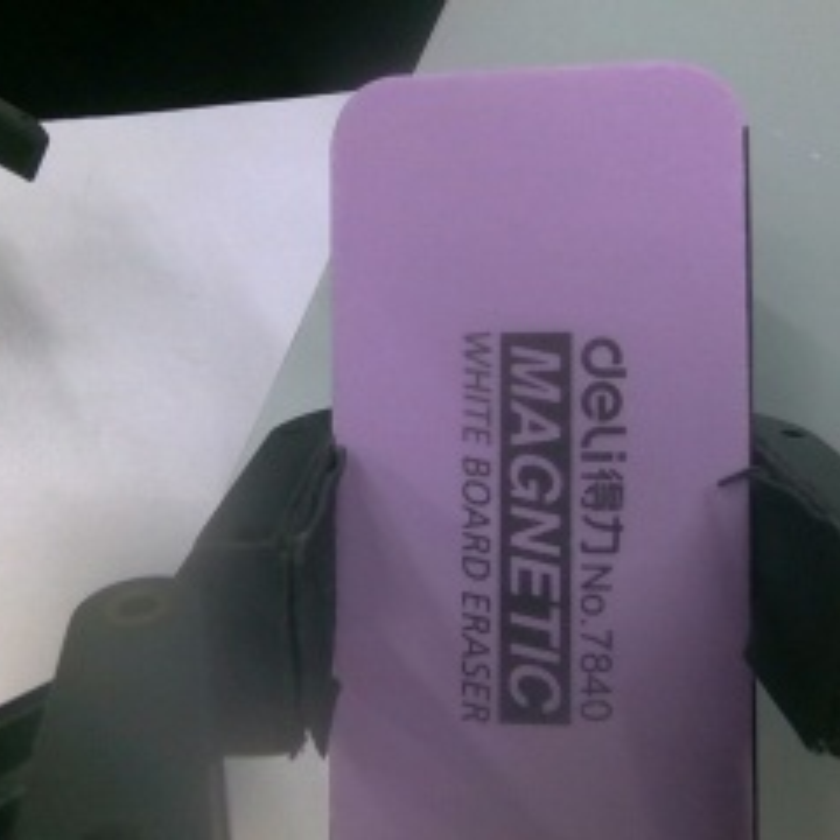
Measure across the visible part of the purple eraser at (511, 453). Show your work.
True span ≈ 4.6 cm
Endpoints: (351, 453), (747, 453)
Span in pixels = 747 - 351 = 396 px
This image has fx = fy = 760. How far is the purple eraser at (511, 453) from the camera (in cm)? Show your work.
Depth = focal length × true span / span in pixels = 760 × 4.6 / 396 = 8.8 cm
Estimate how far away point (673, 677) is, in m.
0.087
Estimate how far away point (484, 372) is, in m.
0.090
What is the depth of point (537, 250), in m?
0.089
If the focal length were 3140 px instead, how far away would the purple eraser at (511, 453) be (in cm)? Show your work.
Depth = focal length × true span / span in pixels = 3140 × 4.6 / 396 = 36.5 cm
